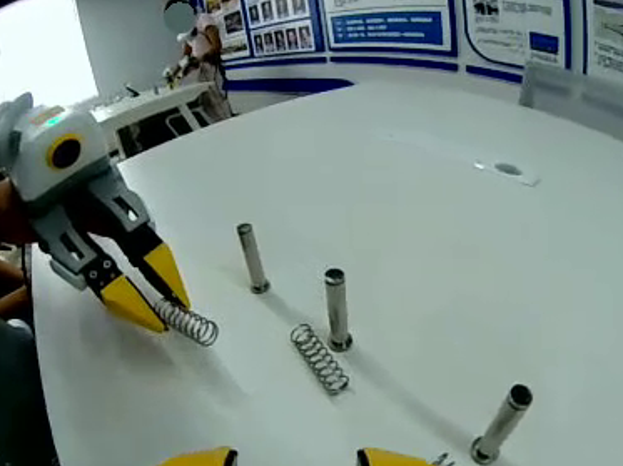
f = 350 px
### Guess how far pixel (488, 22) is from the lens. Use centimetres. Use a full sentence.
Pixel (488, 22) is at a depth of 167.0 centimeters.

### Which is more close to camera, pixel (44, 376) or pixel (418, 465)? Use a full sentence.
Comparing pixel (44, 376) and pixel (418, 465), the smaller distance from the camera belongs to pixel (418, 465).

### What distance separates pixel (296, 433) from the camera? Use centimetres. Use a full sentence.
The z-distance from the camera to pixel (296, 433) is 17.1 centimeters.

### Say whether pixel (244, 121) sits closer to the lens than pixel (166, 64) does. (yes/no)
yes

